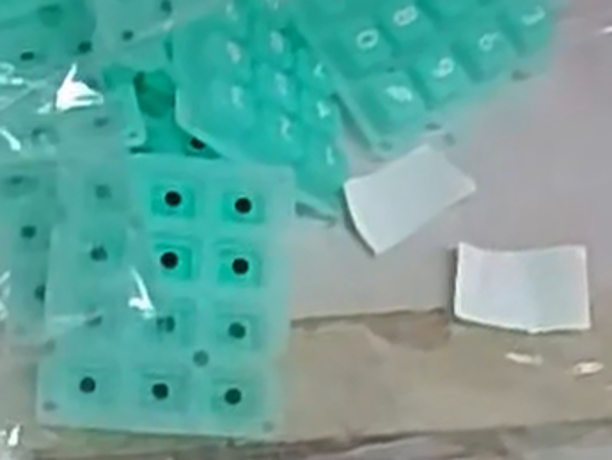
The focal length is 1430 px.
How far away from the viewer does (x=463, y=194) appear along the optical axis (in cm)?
34.2

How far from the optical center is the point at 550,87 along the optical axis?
36.5 cm

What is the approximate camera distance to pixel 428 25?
1.159ft

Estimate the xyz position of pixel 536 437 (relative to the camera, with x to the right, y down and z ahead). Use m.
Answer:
(0.050, 0.045, 0.313)

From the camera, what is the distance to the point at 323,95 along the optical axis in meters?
0.345

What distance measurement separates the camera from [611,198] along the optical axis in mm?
347

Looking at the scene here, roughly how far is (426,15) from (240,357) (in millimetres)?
107

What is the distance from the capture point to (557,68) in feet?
1.214

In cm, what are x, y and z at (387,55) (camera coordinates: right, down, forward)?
(1.9, -4.2, 35.0)

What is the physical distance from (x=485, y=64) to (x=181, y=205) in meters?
0.093

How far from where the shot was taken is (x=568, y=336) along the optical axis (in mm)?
322

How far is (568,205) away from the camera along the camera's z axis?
34.4cm

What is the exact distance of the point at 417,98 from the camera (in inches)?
13.62

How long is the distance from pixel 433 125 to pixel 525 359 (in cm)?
6.5

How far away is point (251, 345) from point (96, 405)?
0.034 metres

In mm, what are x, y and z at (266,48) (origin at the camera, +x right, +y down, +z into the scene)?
(-9, -42, 335)

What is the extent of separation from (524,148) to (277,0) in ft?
0.227

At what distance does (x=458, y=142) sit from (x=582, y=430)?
7.9 cm
